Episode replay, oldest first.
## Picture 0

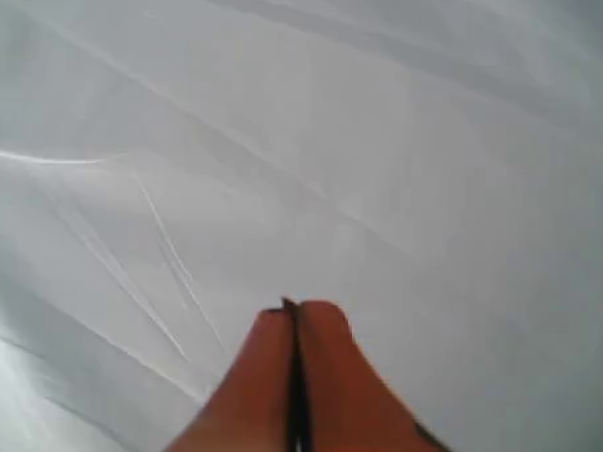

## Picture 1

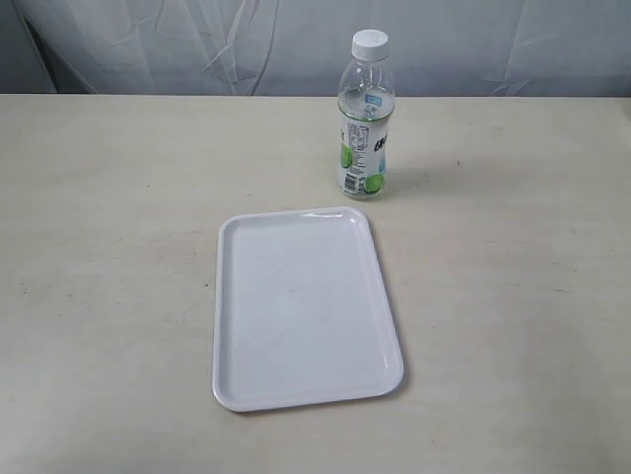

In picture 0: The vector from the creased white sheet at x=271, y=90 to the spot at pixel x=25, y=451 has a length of 51.1 cm.
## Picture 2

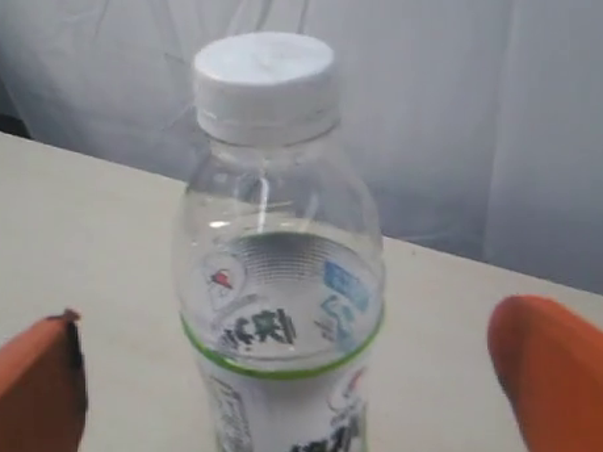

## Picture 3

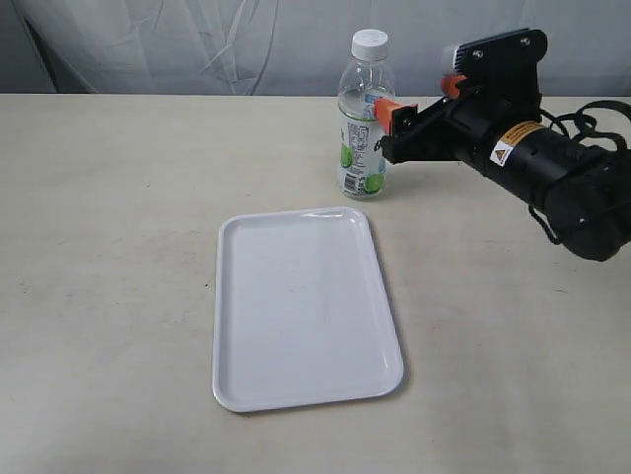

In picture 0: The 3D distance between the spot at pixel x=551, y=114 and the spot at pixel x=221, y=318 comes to 43.4 cm.
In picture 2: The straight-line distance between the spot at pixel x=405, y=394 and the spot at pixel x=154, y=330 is 16.3 cm.
